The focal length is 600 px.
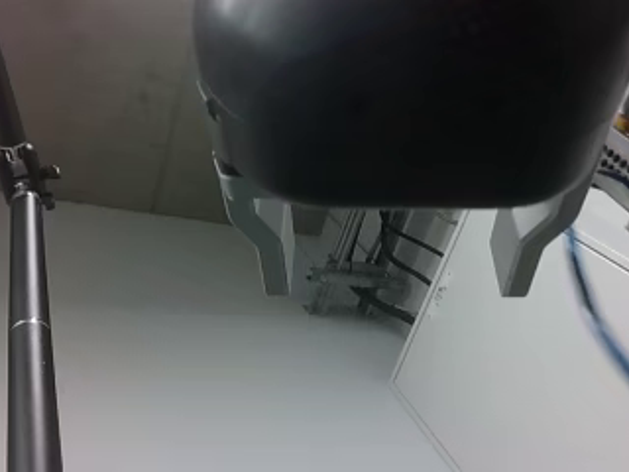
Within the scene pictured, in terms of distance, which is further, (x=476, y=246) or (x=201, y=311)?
(x=201, y=311)

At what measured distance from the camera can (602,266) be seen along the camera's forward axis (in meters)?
1.212

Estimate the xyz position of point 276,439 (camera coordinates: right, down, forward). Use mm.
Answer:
(-90, 480, 1405)

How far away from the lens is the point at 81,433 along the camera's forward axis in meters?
1.241

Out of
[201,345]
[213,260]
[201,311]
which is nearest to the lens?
[201,345]

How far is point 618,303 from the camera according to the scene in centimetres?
116.9

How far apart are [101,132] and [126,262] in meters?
0.463

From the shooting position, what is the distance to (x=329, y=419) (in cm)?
153.7

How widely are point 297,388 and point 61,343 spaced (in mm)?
604

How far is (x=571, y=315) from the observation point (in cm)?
126.1

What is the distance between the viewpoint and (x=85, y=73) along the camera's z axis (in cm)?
196.6

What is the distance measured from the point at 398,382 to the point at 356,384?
123 mm

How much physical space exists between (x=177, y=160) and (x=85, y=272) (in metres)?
0.607

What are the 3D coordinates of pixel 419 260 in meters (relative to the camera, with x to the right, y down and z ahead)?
(0.364, 0.085, 2.048)

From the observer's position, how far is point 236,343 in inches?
68.60

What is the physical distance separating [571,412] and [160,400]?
92.1cm

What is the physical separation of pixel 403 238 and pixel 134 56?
106.9 cm

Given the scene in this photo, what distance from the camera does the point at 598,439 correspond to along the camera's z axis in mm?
1162

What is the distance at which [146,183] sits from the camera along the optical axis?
226.4 cm

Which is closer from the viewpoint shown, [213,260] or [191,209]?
[213,260]

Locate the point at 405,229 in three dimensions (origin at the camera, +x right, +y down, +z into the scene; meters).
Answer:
(0.320, -0.024, 2.073)

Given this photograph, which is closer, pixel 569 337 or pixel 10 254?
pixel 10 254

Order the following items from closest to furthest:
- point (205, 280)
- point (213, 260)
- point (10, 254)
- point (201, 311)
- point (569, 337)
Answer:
point (10, 254), point (569, 337), point (201, 311), point (205, 280), point (213, 260)
